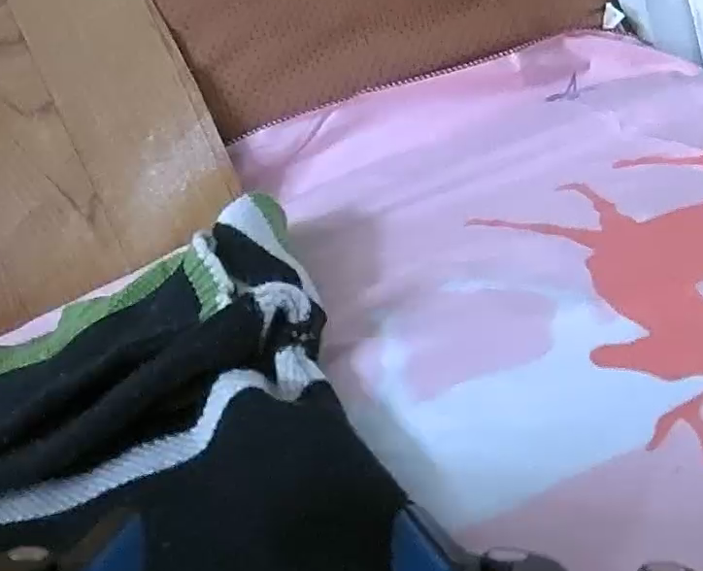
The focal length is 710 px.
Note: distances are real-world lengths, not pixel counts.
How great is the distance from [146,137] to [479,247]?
0.261 meters

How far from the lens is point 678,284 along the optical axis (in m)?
0.219

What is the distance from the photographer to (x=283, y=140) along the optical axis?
1.561 feet

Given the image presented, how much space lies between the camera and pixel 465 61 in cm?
49.8

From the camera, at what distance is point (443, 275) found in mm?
284

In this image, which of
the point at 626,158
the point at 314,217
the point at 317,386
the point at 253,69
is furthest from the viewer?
the point at 253,69

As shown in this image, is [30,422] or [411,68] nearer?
[30,422]

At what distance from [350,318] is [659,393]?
5.09 inches

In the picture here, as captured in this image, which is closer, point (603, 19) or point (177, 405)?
point (177, 405)

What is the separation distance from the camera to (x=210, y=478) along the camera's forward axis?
192 mm

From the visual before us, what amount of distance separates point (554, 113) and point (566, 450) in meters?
0.311

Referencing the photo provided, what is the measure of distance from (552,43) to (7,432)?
0.447 meters

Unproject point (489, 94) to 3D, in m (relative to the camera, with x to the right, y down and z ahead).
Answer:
(0.098, -0.133, 0.483)

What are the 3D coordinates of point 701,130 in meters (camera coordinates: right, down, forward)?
(0.180, -0.081, 0.330)

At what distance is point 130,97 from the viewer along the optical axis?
1.476 ft

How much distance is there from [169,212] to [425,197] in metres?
0.189

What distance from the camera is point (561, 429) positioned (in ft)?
0.585

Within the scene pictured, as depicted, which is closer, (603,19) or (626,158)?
(626,158)

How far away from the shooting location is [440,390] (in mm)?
211

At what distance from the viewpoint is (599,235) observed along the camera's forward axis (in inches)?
10.61

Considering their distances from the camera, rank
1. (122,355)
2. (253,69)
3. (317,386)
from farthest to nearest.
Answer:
(253,69) > (122,355) > (317,386)

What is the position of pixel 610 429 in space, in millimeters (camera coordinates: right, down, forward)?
(67, 35, 172)

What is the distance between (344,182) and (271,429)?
270 mm
